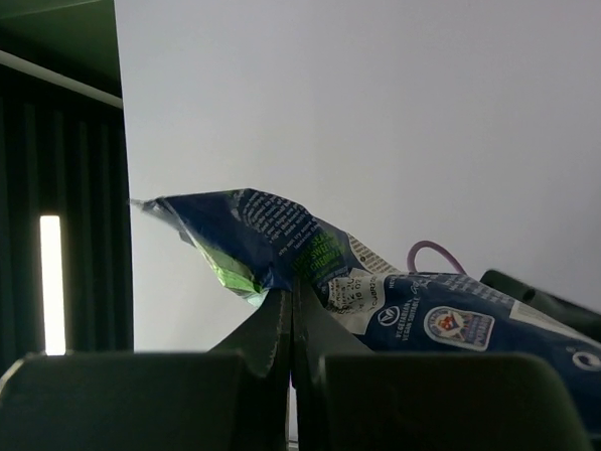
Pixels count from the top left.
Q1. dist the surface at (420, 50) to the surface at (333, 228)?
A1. ~0.581m

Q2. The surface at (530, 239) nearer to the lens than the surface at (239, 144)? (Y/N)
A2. Y

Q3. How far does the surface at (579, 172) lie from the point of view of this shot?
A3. 0.589m, roughly.

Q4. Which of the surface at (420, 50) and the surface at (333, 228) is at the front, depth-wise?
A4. Closer: the surface at (333, 228)

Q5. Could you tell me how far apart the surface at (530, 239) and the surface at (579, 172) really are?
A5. About 0.119m apart.

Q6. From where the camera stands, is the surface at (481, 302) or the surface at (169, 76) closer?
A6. Pretty sure it's the surface at (481, 302).

